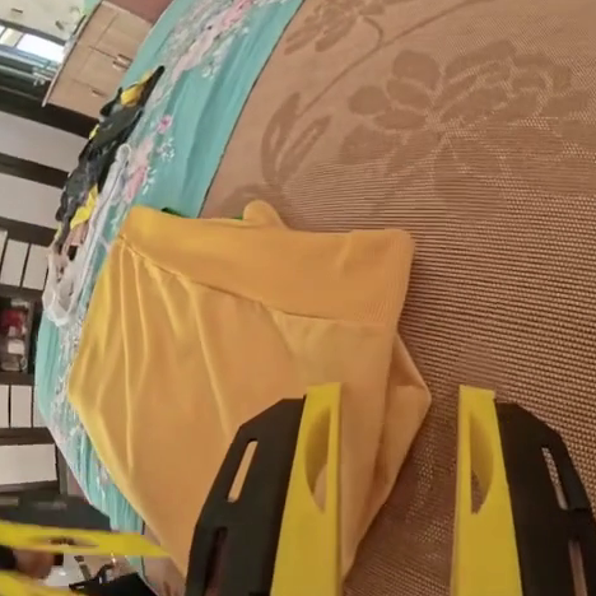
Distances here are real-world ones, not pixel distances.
Compute the norm of the vector from point column 341, row 189 to point column 492, row 571.
Answer:
roughly 261 mm
Would you say point column 115, row 175 sits under 400 mm away from the camera? True or false?
Answer:
false
What's the z-distance of point column 466, row 91 from the camera?
Answer:
roughly 220 mm
What's the depth of point column 341, row 189 in this frame?
Answer:
roughly 270 mm
In this image, which is closer: point column 270, row 177 or point column 492, row 571?
Answer:
point column 492, row 571
Can you tell me whether point column 392, row 119 or point column 79, row 450 is closer to the camera?
Answer:
point column 392, row 119
How far does point column 466, row 91 sit from point column 270, row 177?
Answer:
roughly 182 mm
Length of the straight line joining point column 79, row 450 and point column 392, row 119?
Answer:
roughly 703 mm
